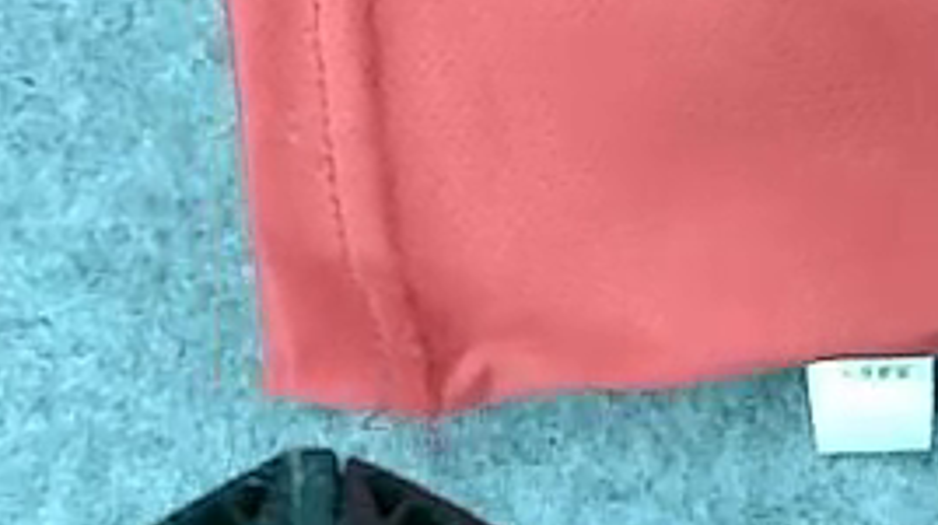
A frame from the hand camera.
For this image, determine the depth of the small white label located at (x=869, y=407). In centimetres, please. The depth is 20.2 cm.
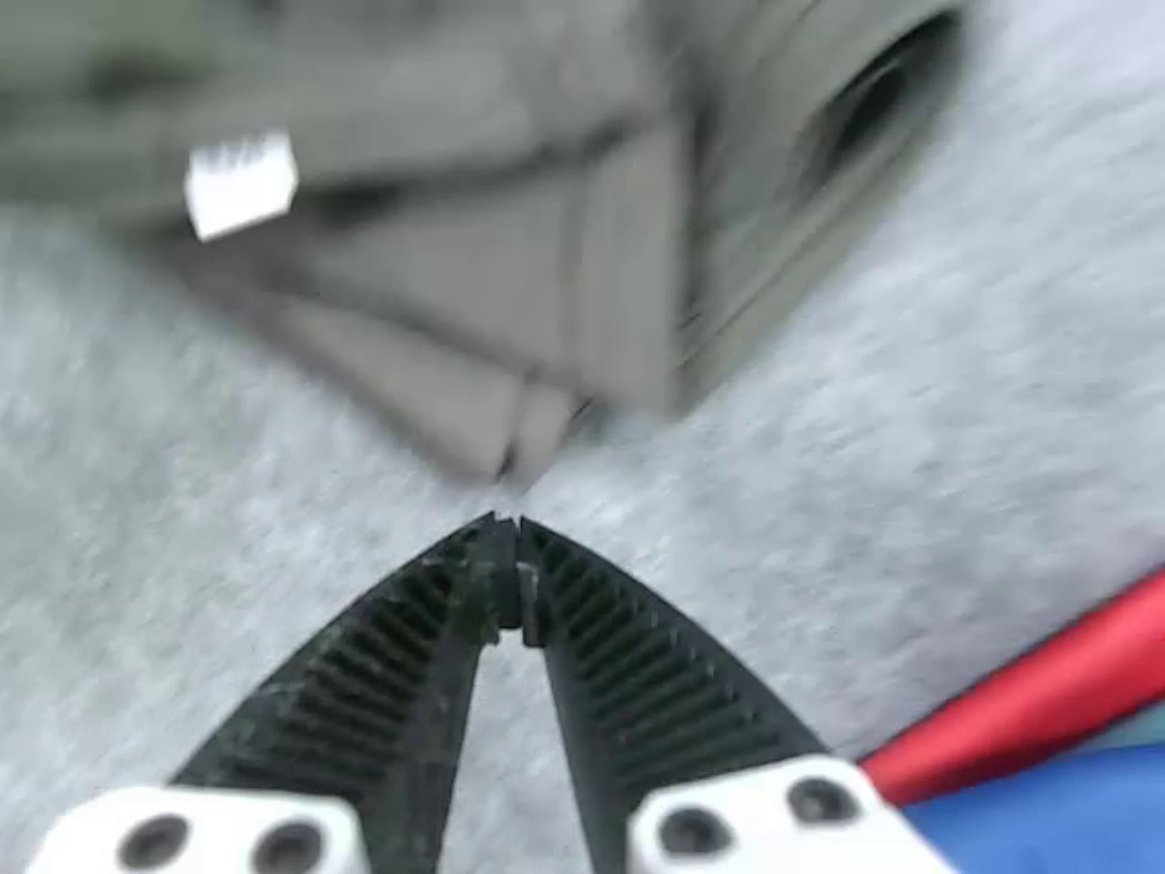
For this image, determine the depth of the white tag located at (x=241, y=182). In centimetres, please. The depth is 16.9 cm.
